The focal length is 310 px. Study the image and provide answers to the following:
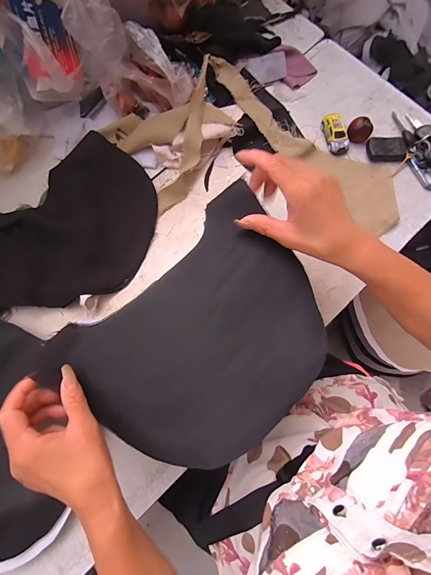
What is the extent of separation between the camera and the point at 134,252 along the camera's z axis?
454 mm

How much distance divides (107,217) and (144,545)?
0.39 m

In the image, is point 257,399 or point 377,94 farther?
point 377,94

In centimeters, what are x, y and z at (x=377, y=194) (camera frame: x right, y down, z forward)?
(24.2, -14.0, 46.2)

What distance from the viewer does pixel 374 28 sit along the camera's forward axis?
37.18 inches

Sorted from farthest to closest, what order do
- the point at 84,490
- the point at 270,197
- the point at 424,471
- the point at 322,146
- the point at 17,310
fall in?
the point at 322,146 > the point at 17,310 > the point at 270,197 > the point at 84,490 > the point at 424,471

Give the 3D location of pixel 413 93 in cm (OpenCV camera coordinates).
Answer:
(57.3, -56.0, 89.3)

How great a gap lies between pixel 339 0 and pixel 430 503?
1295 millimetres

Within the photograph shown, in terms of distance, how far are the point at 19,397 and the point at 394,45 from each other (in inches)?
48.14

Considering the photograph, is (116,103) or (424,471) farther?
(116,103)

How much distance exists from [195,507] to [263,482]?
0.13m

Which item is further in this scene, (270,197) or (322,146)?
(322,146)

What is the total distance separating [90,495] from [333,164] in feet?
1.69

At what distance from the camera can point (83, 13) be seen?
336 mm

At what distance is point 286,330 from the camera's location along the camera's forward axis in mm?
311

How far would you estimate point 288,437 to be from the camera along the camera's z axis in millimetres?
405

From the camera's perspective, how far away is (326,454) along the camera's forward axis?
32.4 centimetres

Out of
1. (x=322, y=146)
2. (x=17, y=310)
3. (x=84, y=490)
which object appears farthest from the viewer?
(x=322, y=146)

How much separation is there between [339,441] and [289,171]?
27.3 cm

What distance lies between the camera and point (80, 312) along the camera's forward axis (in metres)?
0.43

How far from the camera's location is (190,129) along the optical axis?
454mm

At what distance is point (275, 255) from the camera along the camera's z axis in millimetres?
325

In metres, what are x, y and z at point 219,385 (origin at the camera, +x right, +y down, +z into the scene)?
(0.004, 0.096, 0.301)
